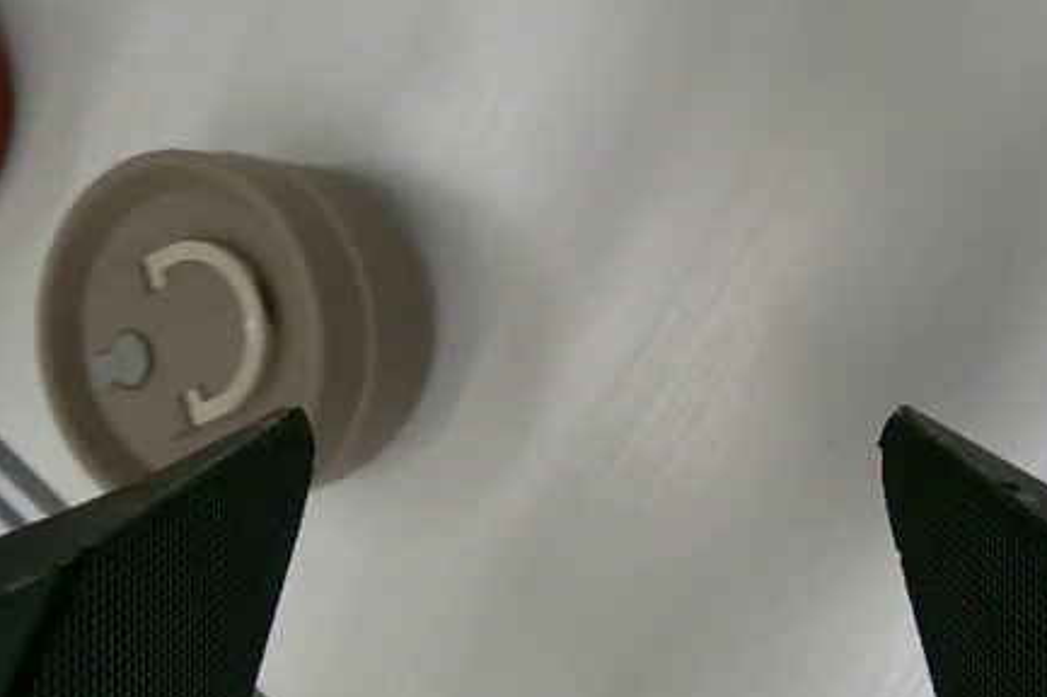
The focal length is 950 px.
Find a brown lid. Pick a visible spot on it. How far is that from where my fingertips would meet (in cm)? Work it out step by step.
Where the fingertips would meet: pixel (590, 422), depth: about 14.9 cm
Brown lid: pixel (223, 291), depth: about 27.9 cm
Ahead = object depth - fingertip depth = 27.9 - 14.9 = 13.0 cm
Right of the fingertips: about -11.2 cm
Down from the fingertips: about -2.1 cm
Distance = sqrt(ahead^2 + right^2 + down^2) = sqrt(13.0^2 + (-11.2)^2 + (-2.1)^2) = 17.3 cm
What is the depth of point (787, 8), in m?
0.273
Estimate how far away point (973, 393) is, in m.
0.260
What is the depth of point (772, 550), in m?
0.283
